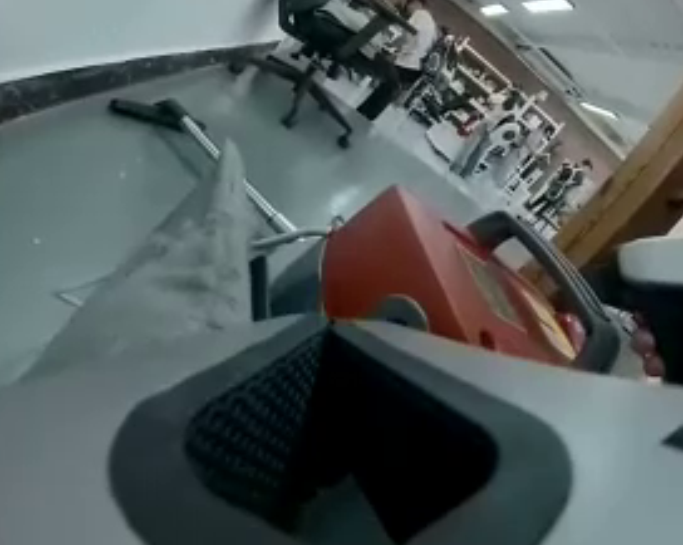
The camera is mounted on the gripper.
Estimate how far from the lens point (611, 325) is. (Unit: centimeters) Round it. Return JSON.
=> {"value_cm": 18}
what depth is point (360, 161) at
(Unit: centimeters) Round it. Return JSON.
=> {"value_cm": 172}
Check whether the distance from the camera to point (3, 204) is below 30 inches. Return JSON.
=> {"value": true}
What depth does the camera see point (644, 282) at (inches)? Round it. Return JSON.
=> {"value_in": 7}
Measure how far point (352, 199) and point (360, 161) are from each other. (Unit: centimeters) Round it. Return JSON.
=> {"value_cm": 44}
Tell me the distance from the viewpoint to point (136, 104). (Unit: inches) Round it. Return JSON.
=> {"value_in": 30}
